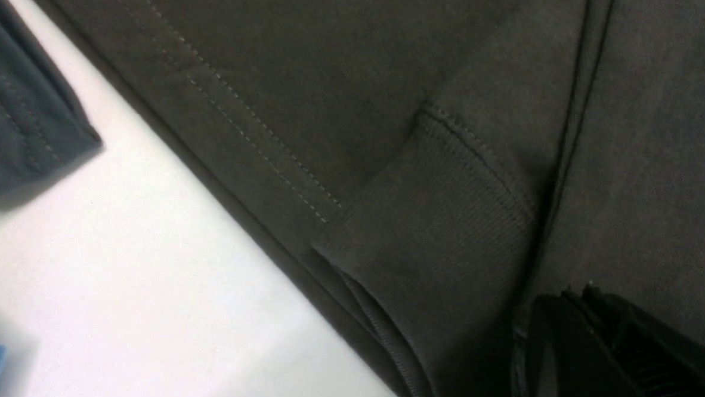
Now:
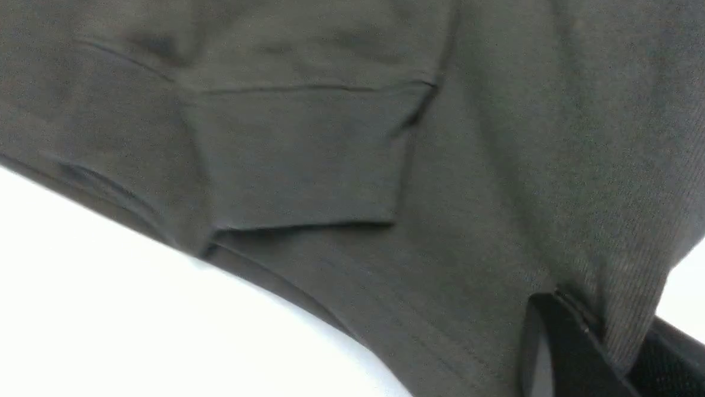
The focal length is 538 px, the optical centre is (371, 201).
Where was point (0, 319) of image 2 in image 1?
out of view
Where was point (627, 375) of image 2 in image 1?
on the gripper
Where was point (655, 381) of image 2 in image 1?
on the gripper
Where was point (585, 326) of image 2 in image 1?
on the gripper
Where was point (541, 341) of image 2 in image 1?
on the gripper
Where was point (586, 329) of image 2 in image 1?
on the gripper
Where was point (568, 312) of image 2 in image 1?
on the gripper
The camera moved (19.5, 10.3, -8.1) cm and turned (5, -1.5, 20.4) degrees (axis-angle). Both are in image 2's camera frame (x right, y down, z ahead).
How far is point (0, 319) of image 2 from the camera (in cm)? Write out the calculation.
In image 1: out of view, so can't triangulate
Depth by eye ≈ 23.8 cm
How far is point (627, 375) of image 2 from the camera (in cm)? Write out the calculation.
In image 1: it moves with the camera, so can't triangulate
Depth by eye ≈ 9.3 cm
